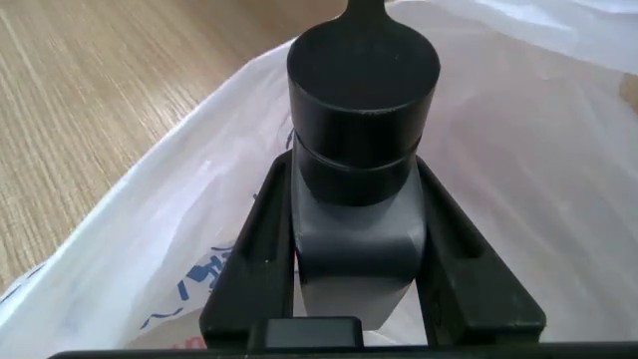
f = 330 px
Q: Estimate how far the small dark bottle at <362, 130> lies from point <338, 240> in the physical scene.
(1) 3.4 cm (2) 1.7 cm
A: 1
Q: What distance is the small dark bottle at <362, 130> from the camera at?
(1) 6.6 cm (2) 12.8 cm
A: 1
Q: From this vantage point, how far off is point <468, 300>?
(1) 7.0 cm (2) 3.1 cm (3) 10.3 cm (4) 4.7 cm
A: 1
